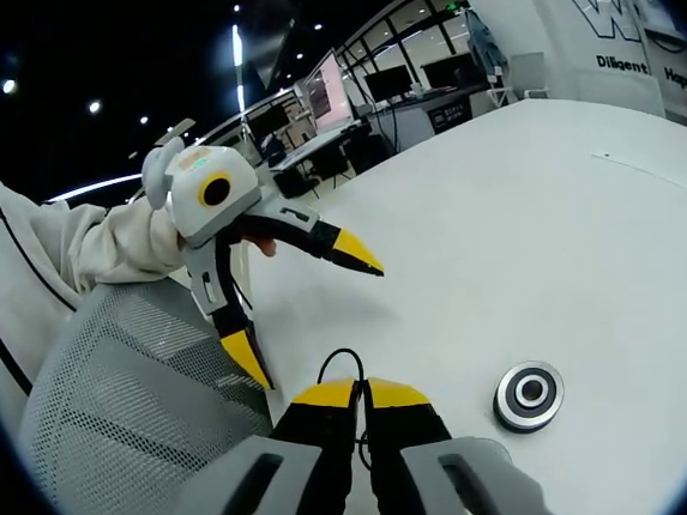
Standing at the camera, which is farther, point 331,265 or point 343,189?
point 343,189

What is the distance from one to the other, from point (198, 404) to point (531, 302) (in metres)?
0.309

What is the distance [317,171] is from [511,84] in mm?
2934

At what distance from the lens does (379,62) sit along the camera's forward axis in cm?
369.6

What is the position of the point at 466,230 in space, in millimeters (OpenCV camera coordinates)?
(137, -30, 259)

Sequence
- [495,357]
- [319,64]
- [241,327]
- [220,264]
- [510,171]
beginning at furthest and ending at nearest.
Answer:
[319,64] → [510,171] → [220,264] → [241,327] → [495,357]

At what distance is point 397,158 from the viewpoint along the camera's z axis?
59.1 cm

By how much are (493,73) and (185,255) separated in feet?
8.407

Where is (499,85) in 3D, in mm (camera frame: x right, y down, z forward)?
(1394, -1578, 1591)

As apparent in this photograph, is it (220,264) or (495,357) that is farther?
(220,264)

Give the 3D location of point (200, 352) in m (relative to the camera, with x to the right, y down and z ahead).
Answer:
(-0.165, 0.109, 0.245)

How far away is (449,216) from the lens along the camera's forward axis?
29.7 centimetres

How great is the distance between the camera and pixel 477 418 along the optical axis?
11.5cm

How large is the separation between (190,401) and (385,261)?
259mm

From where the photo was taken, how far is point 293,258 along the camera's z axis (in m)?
0.404

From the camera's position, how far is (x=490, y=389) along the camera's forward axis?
0.410ft

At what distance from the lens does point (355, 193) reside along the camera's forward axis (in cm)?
51.3

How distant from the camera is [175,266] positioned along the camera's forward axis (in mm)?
239

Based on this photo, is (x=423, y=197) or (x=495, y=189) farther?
(x=423, y=197)

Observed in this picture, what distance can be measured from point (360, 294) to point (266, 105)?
5.864 m

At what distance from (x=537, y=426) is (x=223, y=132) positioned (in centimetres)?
607.7

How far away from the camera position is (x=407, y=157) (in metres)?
0.570

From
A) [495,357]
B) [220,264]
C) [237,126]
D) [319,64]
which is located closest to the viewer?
[495,357]
